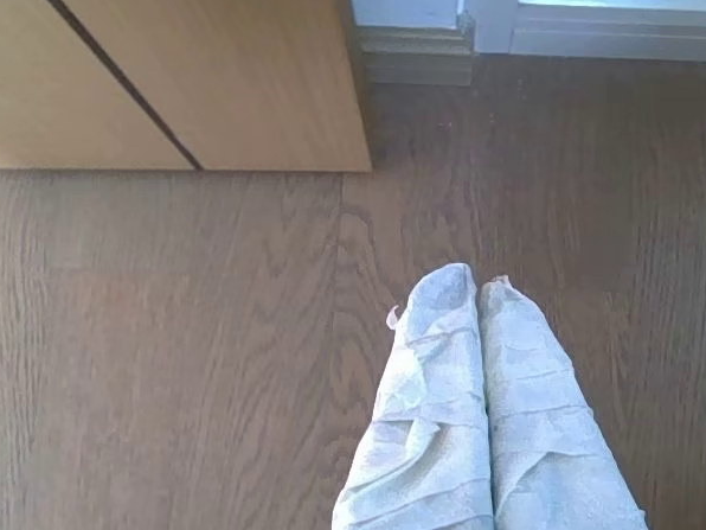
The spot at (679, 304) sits 69 cm from the camera.
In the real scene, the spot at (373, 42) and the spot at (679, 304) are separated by 36 cm, point to point.
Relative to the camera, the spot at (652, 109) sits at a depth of 72 cm.
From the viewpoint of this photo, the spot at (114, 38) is 49 cm away.
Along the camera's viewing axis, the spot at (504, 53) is 75 cm out.
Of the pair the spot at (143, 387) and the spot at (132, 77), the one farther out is the spot at (143, 387).
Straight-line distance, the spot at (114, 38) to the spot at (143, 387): 33 cm.
